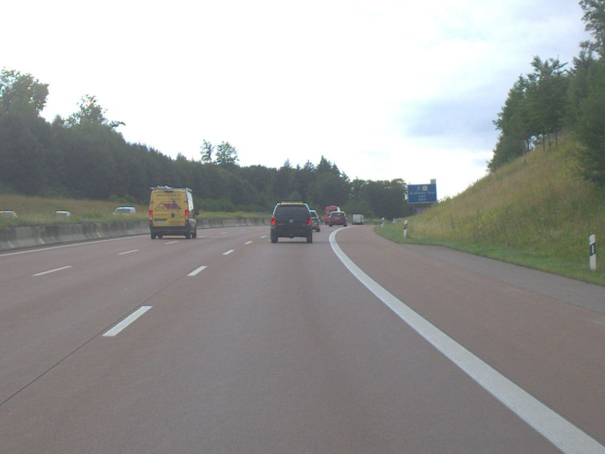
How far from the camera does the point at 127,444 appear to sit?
10588mm

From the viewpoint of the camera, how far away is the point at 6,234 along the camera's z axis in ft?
190

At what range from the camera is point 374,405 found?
12753 millimetres

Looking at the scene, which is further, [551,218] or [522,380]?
[551,218]

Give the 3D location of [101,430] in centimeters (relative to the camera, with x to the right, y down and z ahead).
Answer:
(-137, 138, 1129)

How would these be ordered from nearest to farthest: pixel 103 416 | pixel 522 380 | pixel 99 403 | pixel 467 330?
pixel 103 416 < pixel 99 403 < pixel 522 380 < pixel 467 330

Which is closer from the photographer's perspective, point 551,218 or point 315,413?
point 315,413

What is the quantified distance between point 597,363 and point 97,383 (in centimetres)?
513

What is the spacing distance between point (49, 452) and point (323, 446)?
1.76 meters

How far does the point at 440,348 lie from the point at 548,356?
52.8 inches

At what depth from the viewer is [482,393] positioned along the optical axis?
13662mm

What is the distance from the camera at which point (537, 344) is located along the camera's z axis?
18577 mm

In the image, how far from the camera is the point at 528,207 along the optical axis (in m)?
71.2

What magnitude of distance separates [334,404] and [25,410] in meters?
2.39

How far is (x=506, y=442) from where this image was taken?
10808 mm

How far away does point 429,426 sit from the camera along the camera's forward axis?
11671 mm

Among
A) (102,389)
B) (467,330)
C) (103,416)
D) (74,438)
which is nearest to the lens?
(74,438)

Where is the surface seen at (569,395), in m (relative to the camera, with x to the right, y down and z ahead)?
(2.19, 1.37, 13.62)

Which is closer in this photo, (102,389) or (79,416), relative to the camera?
(79,416)

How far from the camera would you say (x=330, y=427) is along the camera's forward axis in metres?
11.5

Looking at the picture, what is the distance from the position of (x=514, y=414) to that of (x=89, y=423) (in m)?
3.14

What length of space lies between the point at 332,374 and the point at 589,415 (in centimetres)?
341

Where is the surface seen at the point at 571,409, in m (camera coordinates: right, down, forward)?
(2.04, 1.37, 12.60)
